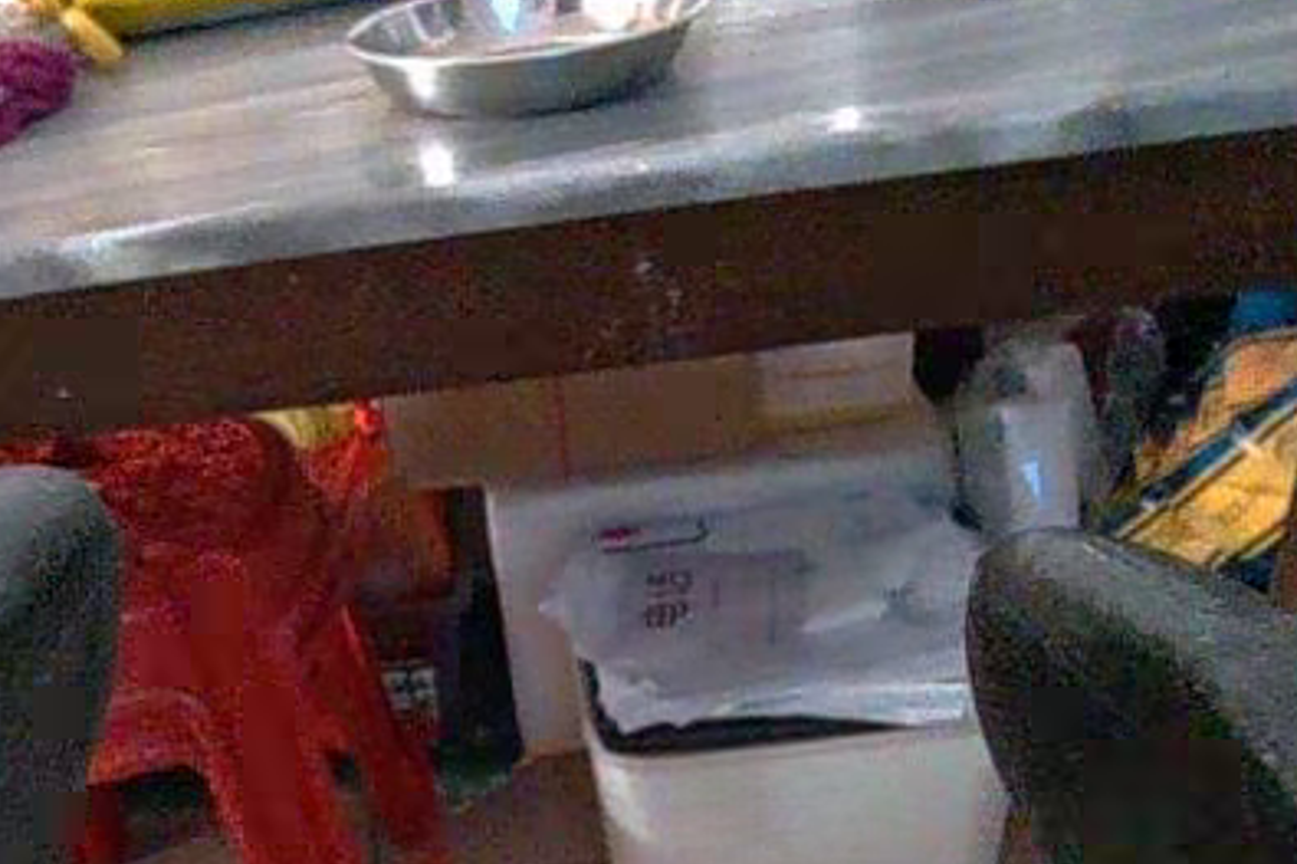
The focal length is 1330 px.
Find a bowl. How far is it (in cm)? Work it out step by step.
Pixel: (553, 64)
Edges: (368, 66), (691, 25)
Apparent size = sqrt((691 - 368)^2 + (66 - 25)^2) = 326 px
Actual size ≈ 12.7 cm
Distance = focal length * actual size / apparent size = 1330 * 12.7 / 326 = 51.8 cm
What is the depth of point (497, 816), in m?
1.148
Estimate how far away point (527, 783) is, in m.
1.177
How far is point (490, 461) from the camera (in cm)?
105.0
